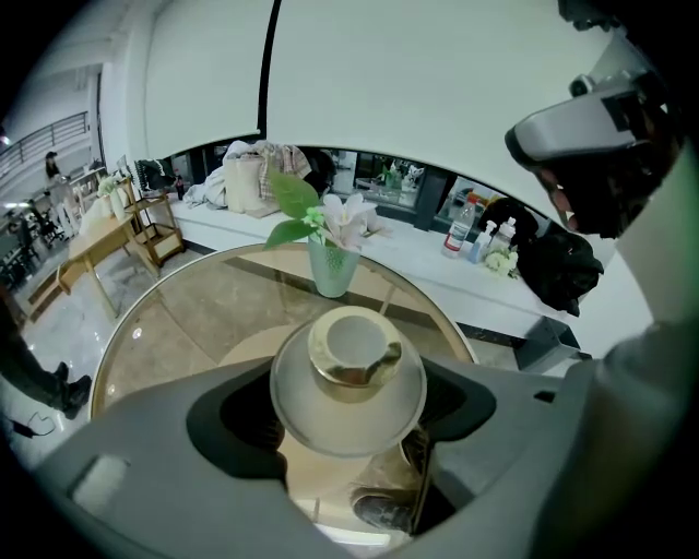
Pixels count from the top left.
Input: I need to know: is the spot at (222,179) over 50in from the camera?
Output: No.
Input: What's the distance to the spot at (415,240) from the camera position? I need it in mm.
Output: ~657mm.
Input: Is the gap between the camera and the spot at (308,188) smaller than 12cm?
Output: No.
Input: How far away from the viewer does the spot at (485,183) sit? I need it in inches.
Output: ~19in.
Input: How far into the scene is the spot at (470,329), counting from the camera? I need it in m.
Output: ~0.70m.
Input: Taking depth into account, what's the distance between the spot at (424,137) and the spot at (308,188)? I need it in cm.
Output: ~59cm.
